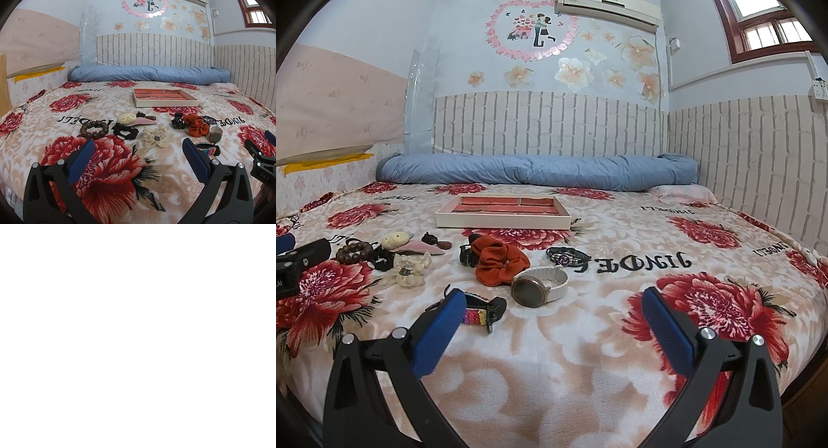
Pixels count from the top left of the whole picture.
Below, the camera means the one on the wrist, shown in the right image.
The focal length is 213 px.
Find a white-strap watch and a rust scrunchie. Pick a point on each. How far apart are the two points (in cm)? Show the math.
White-strap watch: pixel (539, 287), depth ≈ 24.1 cm
Rust scrunchie: pixel (500, 262), depth ≈ 28.9 cm
Difference across the image ≈ 6.0 cm
Depth difference = 28.9 - 24.1 = 4.8 cm
Total distance = √(difference across the image² + depth difference²) = √(6.0² + 4.8²) = 7.7 cm
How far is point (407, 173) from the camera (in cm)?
101.0
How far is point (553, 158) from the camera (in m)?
1.18
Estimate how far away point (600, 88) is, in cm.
130.9
